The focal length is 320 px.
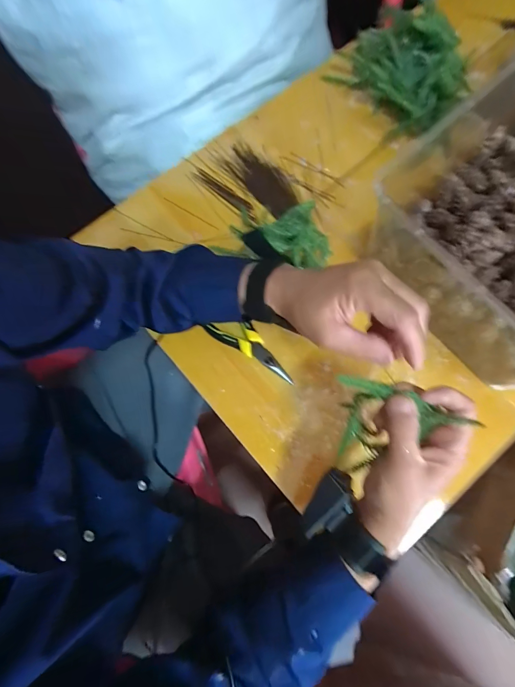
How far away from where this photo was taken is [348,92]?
52.7 centimetres

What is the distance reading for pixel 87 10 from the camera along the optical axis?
438mm

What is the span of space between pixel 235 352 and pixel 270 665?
0.317 meters

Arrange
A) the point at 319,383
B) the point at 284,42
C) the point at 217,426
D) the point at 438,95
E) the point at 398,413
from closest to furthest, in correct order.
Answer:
the point at 398,413 < the point at 319,383 < the point at 438,95 < the point at 284,42 < the point at 217,426

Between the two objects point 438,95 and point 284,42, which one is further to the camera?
point 284,42

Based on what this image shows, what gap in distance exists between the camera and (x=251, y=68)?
508 mm

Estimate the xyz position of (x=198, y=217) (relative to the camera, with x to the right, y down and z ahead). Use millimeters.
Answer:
(-80, -177, 491)

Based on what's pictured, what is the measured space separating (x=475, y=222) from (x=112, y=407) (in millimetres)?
533

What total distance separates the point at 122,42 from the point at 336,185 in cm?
32.6

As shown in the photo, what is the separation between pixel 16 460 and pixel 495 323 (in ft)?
1.478

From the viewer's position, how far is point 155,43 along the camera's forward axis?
0.447 m

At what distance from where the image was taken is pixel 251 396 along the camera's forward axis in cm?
41.4

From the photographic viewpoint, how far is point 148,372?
0.466 m

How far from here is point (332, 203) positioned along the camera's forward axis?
482 mm

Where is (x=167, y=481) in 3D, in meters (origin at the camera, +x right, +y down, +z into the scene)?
(-0.135, 0.220, 0.491)

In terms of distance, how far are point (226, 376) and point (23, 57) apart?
52.1 cm

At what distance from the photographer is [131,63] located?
472mm

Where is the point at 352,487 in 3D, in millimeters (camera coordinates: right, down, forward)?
(99, 150, 306)

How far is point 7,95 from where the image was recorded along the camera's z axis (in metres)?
0.574

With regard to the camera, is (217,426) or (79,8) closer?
(79,8)

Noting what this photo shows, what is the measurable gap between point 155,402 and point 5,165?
0.586 meters

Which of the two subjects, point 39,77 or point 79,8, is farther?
point 39,77

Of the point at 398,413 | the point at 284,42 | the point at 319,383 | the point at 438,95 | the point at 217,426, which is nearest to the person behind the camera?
the point at 398,413
